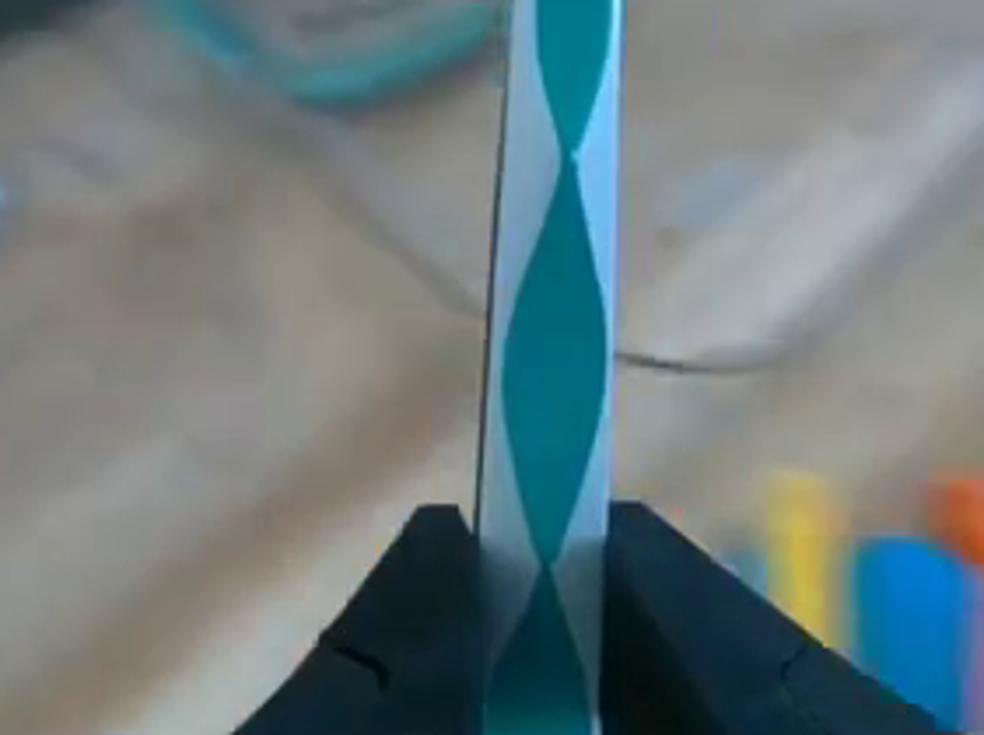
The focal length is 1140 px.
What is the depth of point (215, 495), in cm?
33.4
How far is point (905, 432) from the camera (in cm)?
33.9
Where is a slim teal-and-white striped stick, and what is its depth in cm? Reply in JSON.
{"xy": [551, 323], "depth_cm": 9.8}
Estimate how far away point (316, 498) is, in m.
0.334
